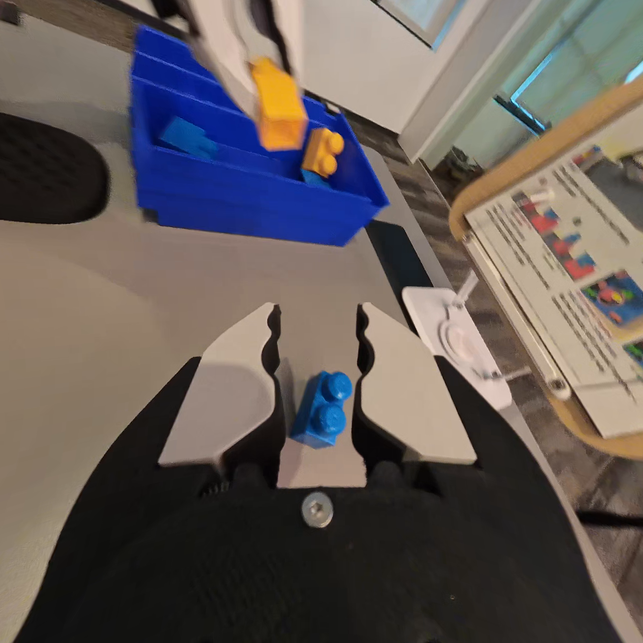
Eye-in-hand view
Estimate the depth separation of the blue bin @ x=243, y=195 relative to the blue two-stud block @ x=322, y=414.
around 61 millimeters
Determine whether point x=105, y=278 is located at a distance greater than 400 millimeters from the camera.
no
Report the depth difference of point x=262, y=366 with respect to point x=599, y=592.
around -263 millimeters
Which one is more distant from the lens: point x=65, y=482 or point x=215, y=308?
point x=215, y=308
